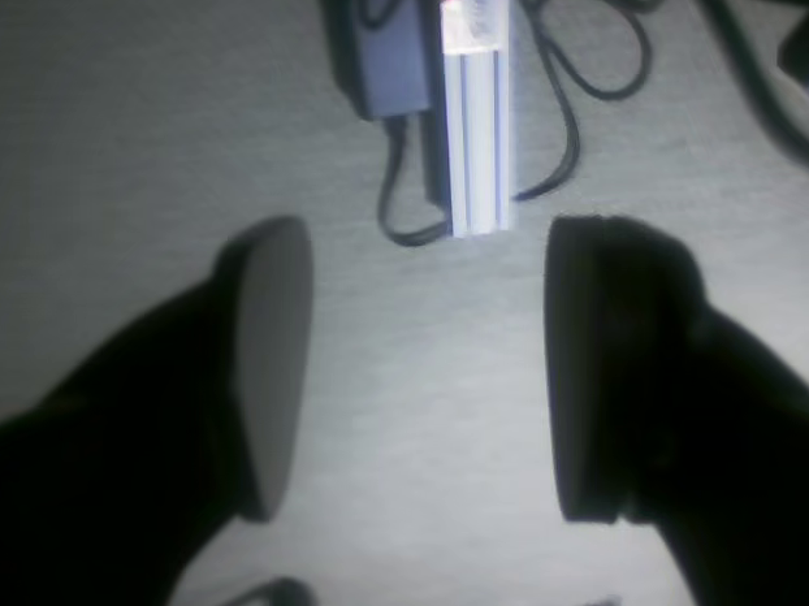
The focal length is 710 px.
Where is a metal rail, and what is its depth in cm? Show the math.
Position in the image: (471, 85)
Endpoints: (442, 71), (508, 71)
Size in pixels = 508 - 442 = 66 px
True size: about 5.8 cm
Distance from the camera = focal length * true size / size in pixels = 710 * 5.8 / 66 = 62.4 cm
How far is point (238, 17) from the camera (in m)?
0.593
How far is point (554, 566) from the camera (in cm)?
113.9
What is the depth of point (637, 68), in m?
0.696
